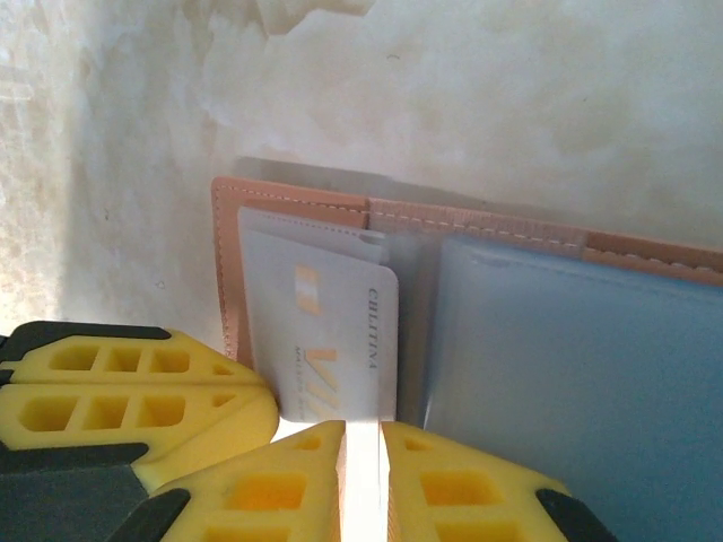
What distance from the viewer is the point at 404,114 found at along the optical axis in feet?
0.308

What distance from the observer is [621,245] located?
0.070 metres

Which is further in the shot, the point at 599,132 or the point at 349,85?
the point at 349,85

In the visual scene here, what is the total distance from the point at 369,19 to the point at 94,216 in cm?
18.6

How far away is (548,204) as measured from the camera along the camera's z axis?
0.254 feet

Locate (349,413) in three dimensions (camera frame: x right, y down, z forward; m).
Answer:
(-0.003, 0.034, 0.110)

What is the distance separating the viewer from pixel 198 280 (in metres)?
0.162

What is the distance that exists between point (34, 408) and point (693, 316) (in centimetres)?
13.1

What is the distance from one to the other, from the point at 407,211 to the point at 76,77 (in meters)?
0.203

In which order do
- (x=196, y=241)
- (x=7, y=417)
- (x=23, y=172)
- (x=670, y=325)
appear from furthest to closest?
1. (x=23, y=172)
2. (x=196, y=241)
3. (x=7, y=417)
4. (x=670, y=325)

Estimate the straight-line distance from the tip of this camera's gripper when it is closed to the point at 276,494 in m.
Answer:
0.026

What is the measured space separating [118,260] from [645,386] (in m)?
0.214

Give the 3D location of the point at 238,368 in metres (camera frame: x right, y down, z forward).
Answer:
(-0.035, 0.026, 0.127)

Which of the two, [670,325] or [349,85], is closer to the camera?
[670,325]

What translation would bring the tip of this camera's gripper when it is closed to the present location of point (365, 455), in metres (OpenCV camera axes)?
(0.000, 0.010, 0.018)

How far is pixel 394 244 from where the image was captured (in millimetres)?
100

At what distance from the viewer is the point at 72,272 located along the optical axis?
0.841ft

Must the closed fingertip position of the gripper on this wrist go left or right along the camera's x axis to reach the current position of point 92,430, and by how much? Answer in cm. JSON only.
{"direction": "left", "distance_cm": 6.0}

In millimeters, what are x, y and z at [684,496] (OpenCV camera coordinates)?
(50, 34, 68)

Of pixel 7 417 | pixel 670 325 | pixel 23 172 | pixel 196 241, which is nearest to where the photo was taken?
pixel 670 325

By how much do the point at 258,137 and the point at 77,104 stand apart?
147mm

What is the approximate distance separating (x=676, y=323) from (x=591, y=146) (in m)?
0.030

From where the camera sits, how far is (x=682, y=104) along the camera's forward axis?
0.063 metres

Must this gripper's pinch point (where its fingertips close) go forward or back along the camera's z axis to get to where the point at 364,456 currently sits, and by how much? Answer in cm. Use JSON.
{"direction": "forward", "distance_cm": 1.8}

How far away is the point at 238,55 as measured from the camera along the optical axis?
127mm

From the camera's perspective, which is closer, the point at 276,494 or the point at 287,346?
the point at 276,494

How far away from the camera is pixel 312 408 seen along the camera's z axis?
0.117 metres
